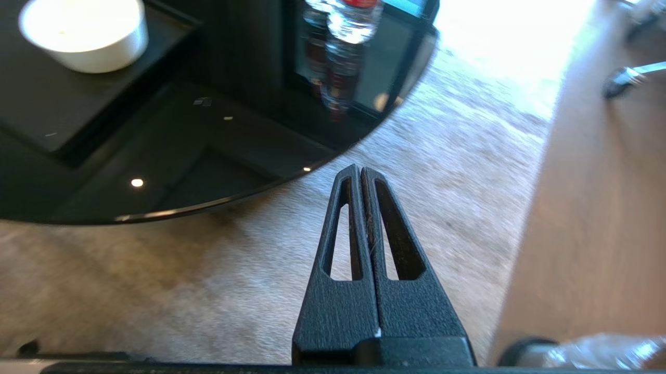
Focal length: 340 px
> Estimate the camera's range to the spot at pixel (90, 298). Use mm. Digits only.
694
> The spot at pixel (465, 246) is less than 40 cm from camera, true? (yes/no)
No
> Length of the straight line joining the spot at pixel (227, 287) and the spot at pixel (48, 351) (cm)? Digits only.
35.1
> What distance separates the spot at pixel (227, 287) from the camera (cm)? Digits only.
73.1
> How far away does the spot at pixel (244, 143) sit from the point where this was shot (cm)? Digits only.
38.6
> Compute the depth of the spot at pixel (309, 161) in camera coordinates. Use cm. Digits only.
38.3
